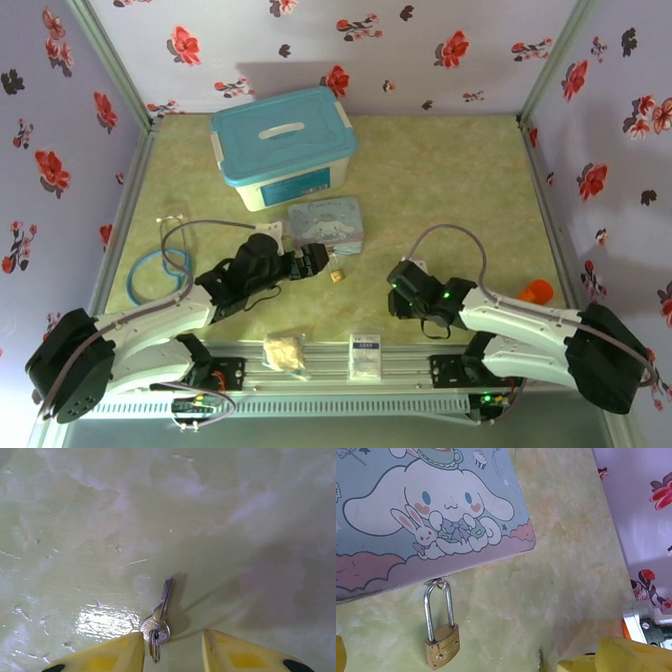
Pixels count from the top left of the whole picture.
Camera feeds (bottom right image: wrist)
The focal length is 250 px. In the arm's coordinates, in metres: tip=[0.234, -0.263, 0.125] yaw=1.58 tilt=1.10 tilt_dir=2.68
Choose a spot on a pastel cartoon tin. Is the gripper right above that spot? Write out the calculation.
Pastel cartoon tin: pixel (390, 497)
Spot straight below the gripper: (362, 644)
Offset right in the picture ~ -0.025 m (as if seen from straight overhead; perspective puts the point's pixel right of the landing spot)
Offset up in the picture ~ 0.068 m
Picture right, in the arm's axes = (cos(yaw), sin(yaw)) = (cos(1.58), sin(1.58)) = (-0.009, 1.000)
Picture up, in the arm's axes = (-sin(yaw), cos(yaw)) = (-1.000, -0.009)
Move = offset right * picture right + offset up * picture up = -0.025 * (-0.009, 1.000) + 0.068 * (-1.000, -0.009) = (-0.068, -0.026) m
Goal = tip + move = (0.234, -0.263) + (-0.068, -0.026) = (0.166, -0.289) m
Distance to move = sqrt((-0.068)**2 + (-0.026)**2) = 0.073 m
Lined up (within 0.02 m)? 0.073 >= 0.02, so no
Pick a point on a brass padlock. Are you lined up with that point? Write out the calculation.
Brass padlock: pixel (441, 643)
Spot straight below the gripper: (362, 644)
Offset right in the picture ~ 0.051 m
Offset up in the picture ~ 0.003 m
Picture right, in the arm's axes = (cos(yaw), sin(yaw)) = (cos(1.58), sin(1.58)) = (-0.009, 1.000)
Picture up, in the arm's axes = (-sin(yaw), cos(yaw)) = (-1.000, -0.009)
Move = offset right * picture right + offset up * picture up = 0.051 * (-0.009, 1.000) + 0.003 * (-1.000, -0.009) = (-0.003, 0.051) m
Goal = tip + move = (0.234, -0.263) + (-0.003, 0.051) = (0.231, -0.212) m
Distance to move = sqrt((-0.003)**2 + 0.051**2) = 0.051 m
Lined up (within 0.02 m)? 0.051 >= 0.02, so no
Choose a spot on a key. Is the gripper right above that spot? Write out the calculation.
Key: pixel (542, 662)
Spot straight below the gripper: (362, 644)
Offset right in the picture ~ 0.211 m
Offset up in the picture ~ -0.010 m
Picture right, in the arm's axes = (cos(yaw), sin(yaw)) = (cos(1.58), sin(1.58)) = (-0.009, 1.000)
Picture up, in the arm's axes = (-sin(yaw), cos(yaw)) = (-1.000, -0.009)
Move = offset right * picture right + offset up * picture up = 0.211 * (-0.009, 1.000) + (-0.010) * (-1.000, -0.009) = (0.008, 0.211) m
Goal = tip + move = (0.234, -0.263) + (0.008, 0.211) = (0.242, -0.052) m
Distance to move = sqrt(0.008**2 + 0.211**2) = 0.211 m
Lined up (within 0.02 m)? 0.211 >= 0.02, so no
